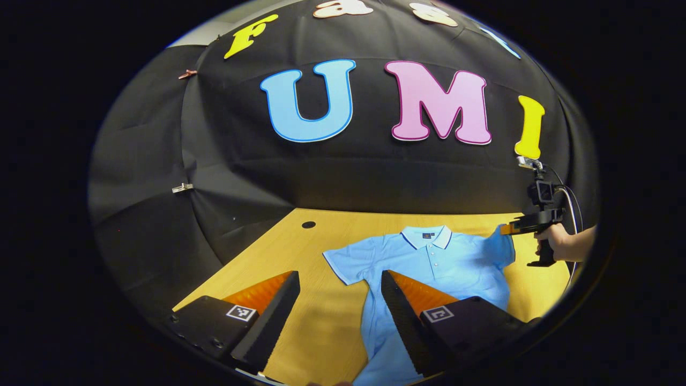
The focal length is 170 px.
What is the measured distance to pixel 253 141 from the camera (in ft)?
1.848

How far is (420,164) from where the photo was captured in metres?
0.500

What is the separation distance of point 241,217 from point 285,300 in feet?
2.413

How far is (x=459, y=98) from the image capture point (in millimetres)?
353

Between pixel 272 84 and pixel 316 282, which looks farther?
pixel 272 84

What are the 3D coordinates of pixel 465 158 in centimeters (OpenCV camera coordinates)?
(38.0, -13.7, 44.8)

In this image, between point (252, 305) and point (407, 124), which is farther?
point (407, 124)

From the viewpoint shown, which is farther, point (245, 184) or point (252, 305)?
point (245, 184)

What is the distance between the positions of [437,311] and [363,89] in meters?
0.557

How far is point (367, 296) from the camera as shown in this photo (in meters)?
0.298

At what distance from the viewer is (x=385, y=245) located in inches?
18.99

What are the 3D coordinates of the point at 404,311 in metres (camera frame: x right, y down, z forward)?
(0.036, 0.082, 0.081)

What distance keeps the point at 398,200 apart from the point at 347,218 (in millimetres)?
206

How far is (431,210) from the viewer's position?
1.977ft

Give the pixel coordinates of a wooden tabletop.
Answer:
(321, 327)

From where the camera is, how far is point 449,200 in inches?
21.78

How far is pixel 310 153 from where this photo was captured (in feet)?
1.834

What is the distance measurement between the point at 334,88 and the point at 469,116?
428 millimetres
